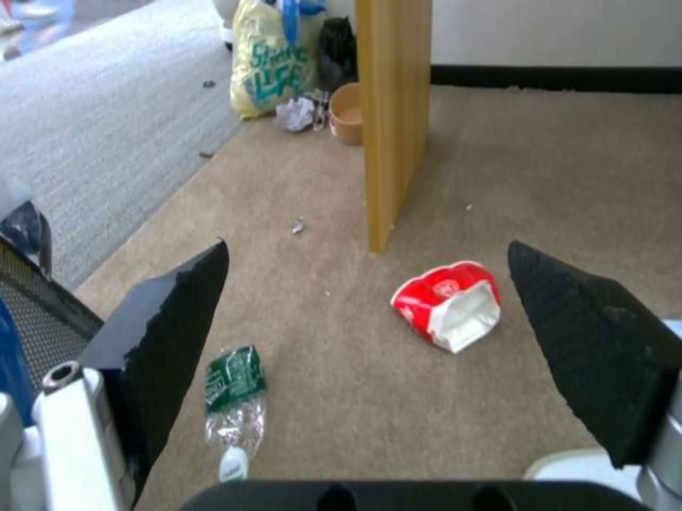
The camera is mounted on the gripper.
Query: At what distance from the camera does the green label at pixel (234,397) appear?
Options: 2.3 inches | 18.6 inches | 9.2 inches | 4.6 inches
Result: 18.6 inches
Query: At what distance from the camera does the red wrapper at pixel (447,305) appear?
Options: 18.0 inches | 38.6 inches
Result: 18.0 inches
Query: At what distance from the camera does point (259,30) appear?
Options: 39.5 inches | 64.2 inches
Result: 39.5 inches
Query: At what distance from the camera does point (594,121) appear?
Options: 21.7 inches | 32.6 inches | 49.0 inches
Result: 32.6 inches
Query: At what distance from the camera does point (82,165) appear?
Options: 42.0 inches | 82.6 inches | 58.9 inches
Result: 42.0 inches
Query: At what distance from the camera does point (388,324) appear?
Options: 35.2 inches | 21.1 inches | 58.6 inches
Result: 21.1 inches
